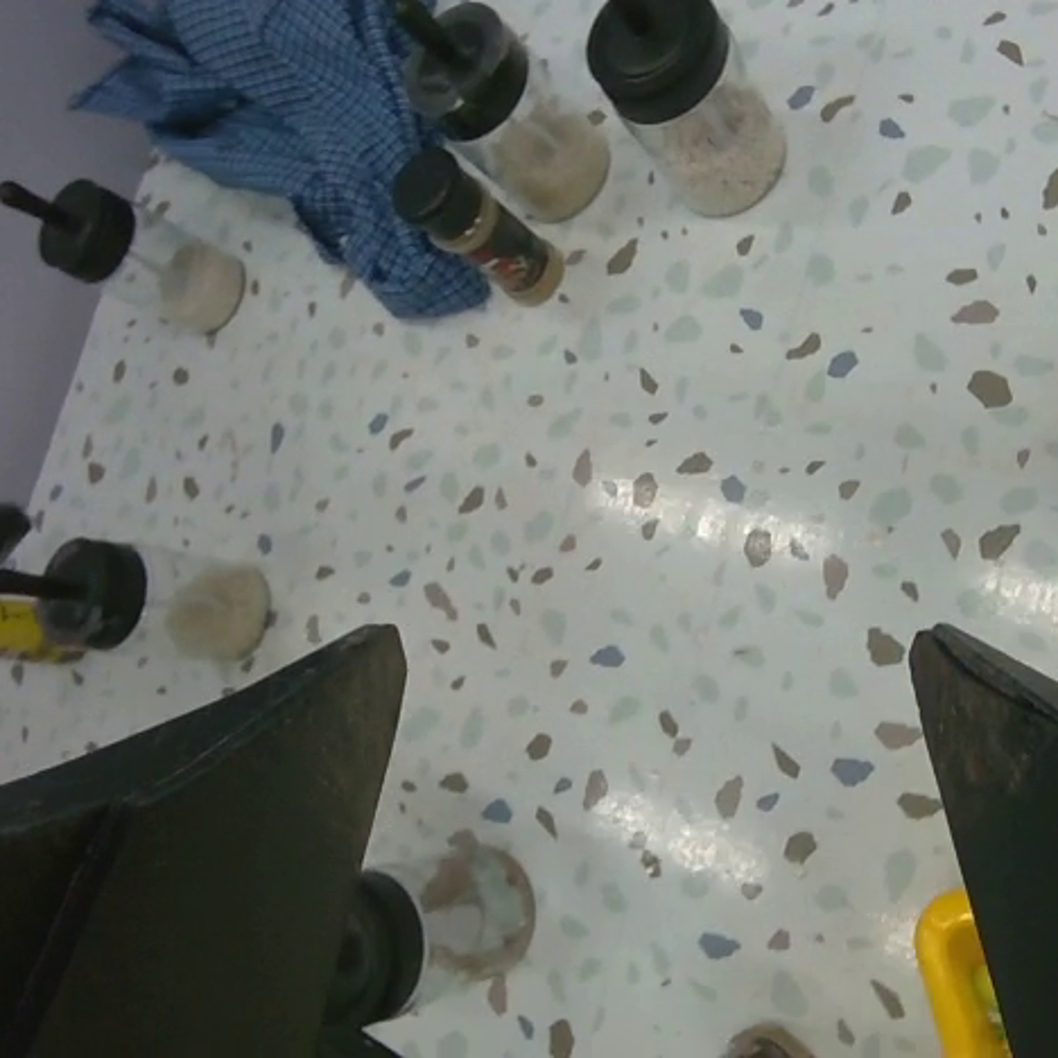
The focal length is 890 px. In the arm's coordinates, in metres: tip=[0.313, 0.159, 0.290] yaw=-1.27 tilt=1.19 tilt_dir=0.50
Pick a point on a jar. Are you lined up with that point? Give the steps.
Jar: at (668, 62)
Going straight down, the gripper lands at: (933, 720)
Gap right in the image ≈ -0.070 m
Gap up in the image ≈ 0.274 m
Image right, in the arm's axes = (cos(yaw), sin(yaw)) = (cos(-1.27), sin(-1.27)) = (0.296, -0.955)
Image up, in the arm's axes = (-sin(yaw), cos(yaw)) = (0.955, 0.296)
Move = gap right × image right + gap up × image up = -0.070 × (0.296, -0.955) + 0.274 × (0.955, 0.296) = (0.241, 0.148) m
Target = tip + move = (0.313, 0.159) + (0.241, 0.148) = (0.554, 0.307) m
Distance to move = √(0.241² + 0.148²) = 0.283 m
Lined up (within 0.02 m)? 0.283 ≥ 0.02, so no
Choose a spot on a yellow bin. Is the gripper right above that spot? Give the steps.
Yellow bin: at (948, 943)
Going straight down, the gripper lands at: (933, 720)
Gap right in the image ≈ 0.008 m
Gap up in the image ≈ -0.081 m
Image right, in the arm's axes = (cos(yaw), sin(yaw)) = (cos(-1.27), sin(-1.27)) = (0.296, -0.955)
Image up, in the arm's axes = (-sin(yaw), cos(yaw)) = (0.955, 0.296)
Move = gap right × image right + gap up × image up = 0.008 × (0.296, -0.955) + (-0.081) × (0.955, 0.296) = (-0.075, -0.032) m
Target = tip + move = (0.313, 0.159) + (-0.075, -0.032) = (0.238, 0.127) m
Distance to move = √((-0.075)² + (-0.032)²) = 0.082 m
Lined up (within 0.02 m)? 0.082 ≥ 0.02, so no
